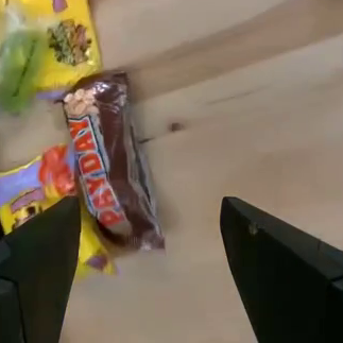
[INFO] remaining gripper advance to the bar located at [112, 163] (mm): 57
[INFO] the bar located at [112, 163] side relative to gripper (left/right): left
